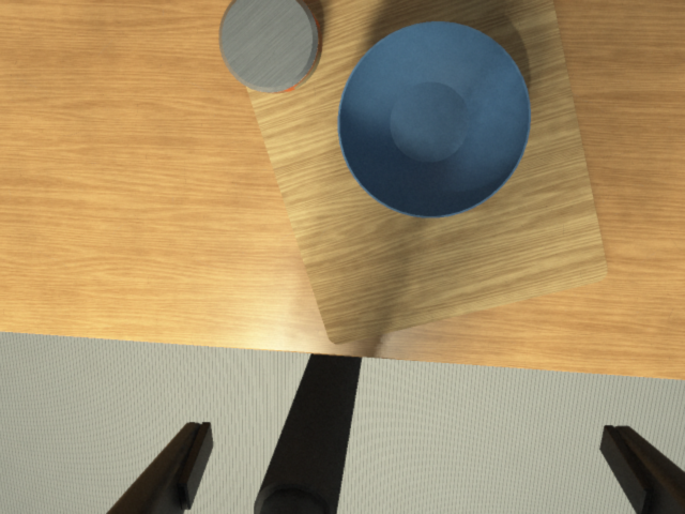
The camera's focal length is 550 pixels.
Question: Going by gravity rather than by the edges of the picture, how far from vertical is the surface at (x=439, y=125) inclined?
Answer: 90 degrees

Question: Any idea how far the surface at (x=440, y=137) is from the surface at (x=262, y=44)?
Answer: 0.173 meters

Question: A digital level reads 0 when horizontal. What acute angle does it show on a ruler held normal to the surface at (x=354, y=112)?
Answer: 35 degrees

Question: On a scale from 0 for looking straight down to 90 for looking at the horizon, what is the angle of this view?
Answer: 16 degrees

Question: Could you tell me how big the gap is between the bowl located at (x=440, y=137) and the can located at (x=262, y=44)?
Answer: 0.040 meters

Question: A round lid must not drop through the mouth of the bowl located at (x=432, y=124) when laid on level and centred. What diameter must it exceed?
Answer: 0.150 meters

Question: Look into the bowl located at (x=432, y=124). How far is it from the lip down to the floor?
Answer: 0.054 meters

